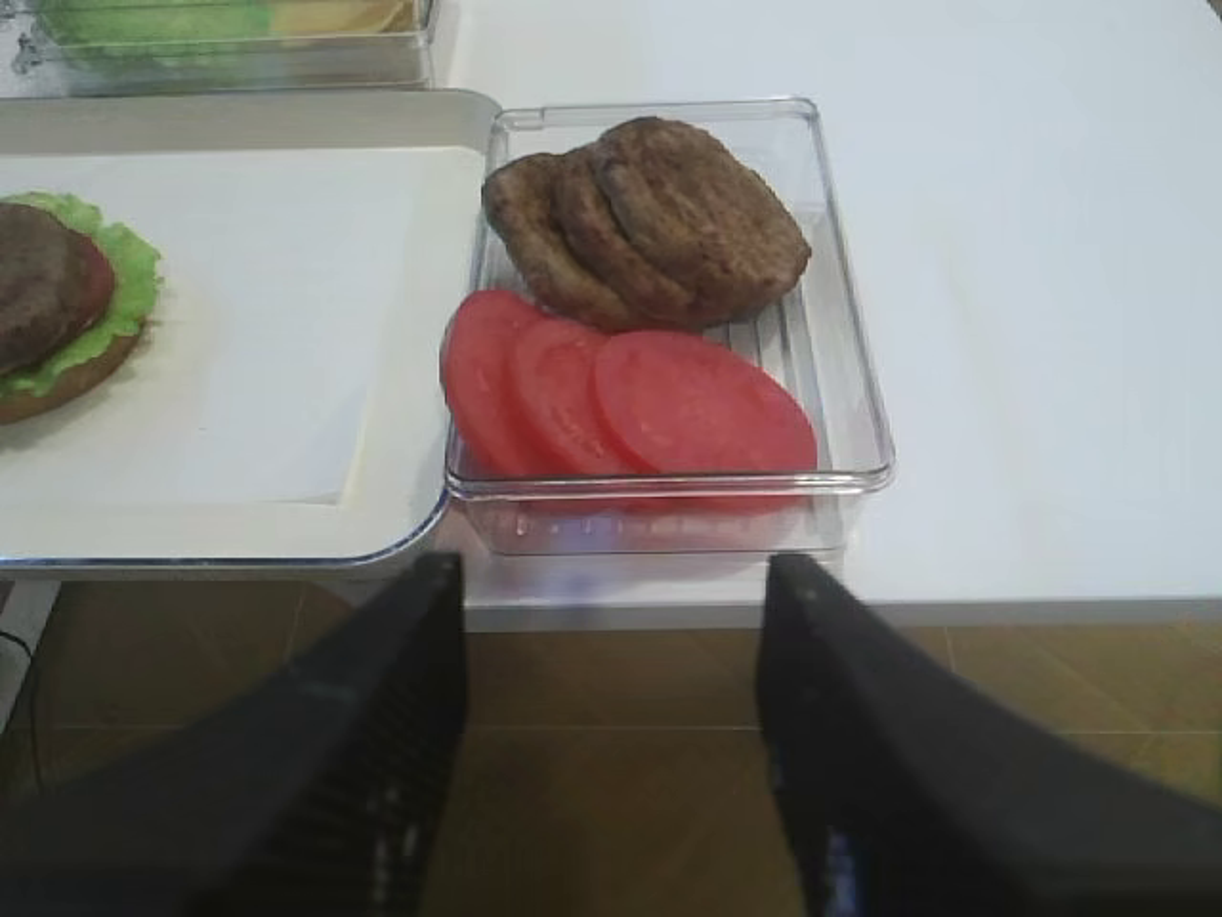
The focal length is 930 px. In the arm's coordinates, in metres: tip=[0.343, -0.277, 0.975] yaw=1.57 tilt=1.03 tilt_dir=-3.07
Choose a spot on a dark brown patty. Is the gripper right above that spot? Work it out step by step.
Dark brown patty: at (707, 220)
Going straight down, the gripper lands at: (676, 883)
Gap right in the picture ≈ 0.022 m
Gap up in the picture ≈ 0.216 m
Picture right, in the arm's axes = (cos(yaw), sin(yaw)) = (cos(1.57), sin(1.57)) = (0.001, 1.000)
Picture up, in the arm's axes = (-sin(yaw), cos(yaw)) = (-1.000, 0.001)
Move = gap right × picture right + gap up × picture up = 0.022 × (0.001, 1.000) + 0.216 × (-1.000, 0.001) = (-0.216, 0.022) m
Goal = tip + move = (0.343, -0.277) + (-0.216, 0.022) = (0.127, -0.255) m
Distance to move = √((-0.216)² + 0.022²) = 0.217 m
Lined up (within 0.02 m)? 0.217 ≥ 0.02, so no
